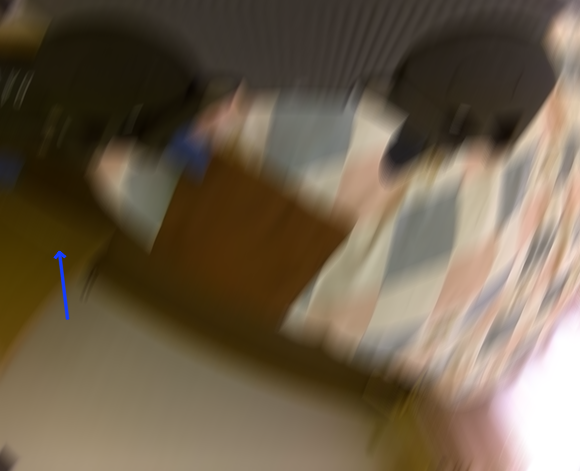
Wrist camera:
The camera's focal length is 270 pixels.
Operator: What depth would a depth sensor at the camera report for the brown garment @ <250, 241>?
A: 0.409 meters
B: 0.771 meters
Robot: A
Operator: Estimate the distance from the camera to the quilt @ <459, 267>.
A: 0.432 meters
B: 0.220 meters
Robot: A
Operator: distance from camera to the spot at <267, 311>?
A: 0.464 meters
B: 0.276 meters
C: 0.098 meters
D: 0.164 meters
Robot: A
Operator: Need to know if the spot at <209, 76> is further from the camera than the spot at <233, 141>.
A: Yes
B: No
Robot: B
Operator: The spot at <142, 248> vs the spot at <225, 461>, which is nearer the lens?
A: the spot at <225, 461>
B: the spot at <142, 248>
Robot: A
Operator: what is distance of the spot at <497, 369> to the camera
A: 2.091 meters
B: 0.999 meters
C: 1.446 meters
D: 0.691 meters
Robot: D
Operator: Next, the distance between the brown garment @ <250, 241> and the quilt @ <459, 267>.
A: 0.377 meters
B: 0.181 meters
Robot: A
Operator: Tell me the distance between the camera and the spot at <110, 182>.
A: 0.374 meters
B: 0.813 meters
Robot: A
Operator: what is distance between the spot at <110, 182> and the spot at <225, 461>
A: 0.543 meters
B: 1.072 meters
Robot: B
